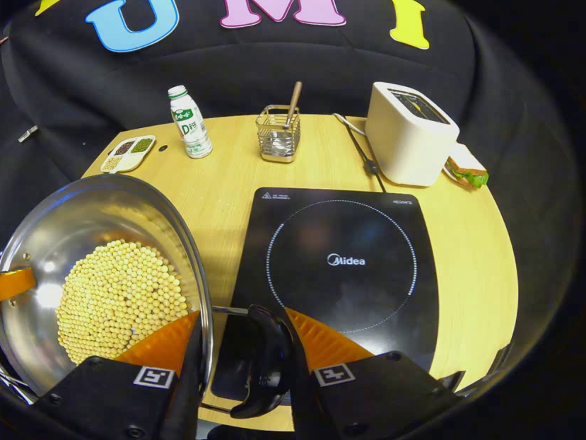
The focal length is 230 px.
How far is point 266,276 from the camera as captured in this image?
0.897 ft

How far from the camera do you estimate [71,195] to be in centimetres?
14.6

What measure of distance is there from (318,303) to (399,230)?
167 millimetres

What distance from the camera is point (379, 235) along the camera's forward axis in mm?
310

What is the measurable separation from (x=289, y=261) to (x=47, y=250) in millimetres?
307

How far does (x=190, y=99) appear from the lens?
379 mm

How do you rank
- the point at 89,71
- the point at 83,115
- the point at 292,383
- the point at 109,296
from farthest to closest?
the point at 83,115 > the point at 89,71 > the point at 109,296 > the point at 292,383

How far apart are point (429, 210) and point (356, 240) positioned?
0.683 ft

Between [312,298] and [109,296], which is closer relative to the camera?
[109,296]

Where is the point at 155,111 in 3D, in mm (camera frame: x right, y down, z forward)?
(-467, -449, 619)

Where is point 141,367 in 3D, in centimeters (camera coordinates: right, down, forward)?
(-5.1, 6.4, 5.3)

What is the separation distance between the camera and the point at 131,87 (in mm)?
501

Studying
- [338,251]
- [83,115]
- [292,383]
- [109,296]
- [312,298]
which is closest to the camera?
[292,383]

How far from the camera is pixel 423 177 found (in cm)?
39.7

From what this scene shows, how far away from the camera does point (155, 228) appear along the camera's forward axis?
0.551 feet

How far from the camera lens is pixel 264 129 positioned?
16.08 inches

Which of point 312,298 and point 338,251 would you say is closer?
point 312,298

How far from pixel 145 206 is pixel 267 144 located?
0.34 metres

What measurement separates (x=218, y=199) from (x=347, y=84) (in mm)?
626

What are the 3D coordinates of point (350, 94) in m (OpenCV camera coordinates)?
(0.227, -0.482, 0.668)

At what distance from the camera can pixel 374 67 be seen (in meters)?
0.58

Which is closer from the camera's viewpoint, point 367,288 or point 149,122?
point 367,288

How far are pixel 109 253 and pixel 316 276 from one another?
0.24 meters
